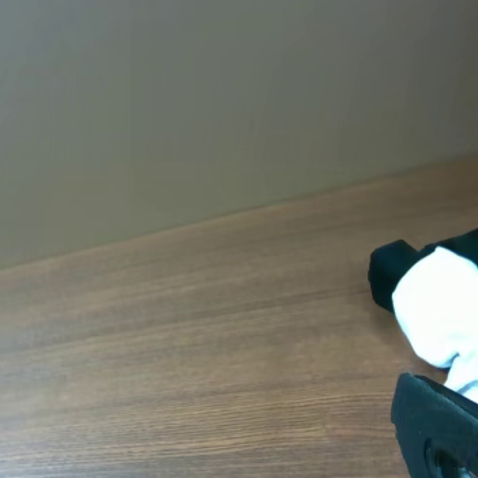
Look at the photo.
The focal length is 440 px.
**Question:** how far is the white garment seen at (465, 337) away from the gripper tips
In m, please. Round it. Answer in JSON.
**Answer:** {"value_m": 0.26}

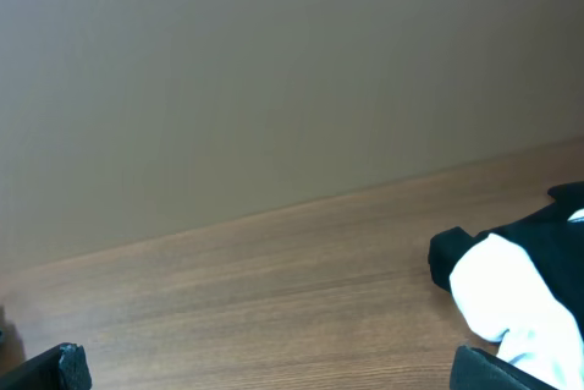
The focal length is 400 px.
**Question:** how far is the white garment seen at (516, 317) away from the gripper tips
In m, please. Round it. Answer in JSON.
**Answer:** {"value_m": 0.25}

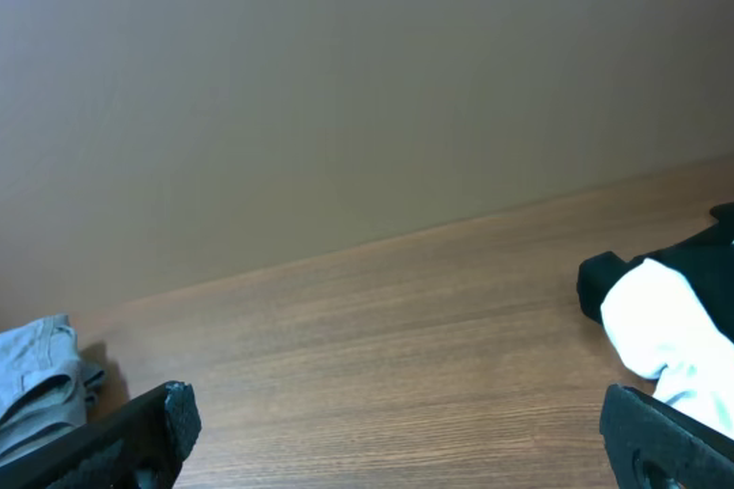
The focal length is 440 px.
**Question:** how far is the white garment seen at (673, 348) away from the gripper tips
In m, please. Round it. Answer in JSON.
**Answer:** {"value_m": 0.26}

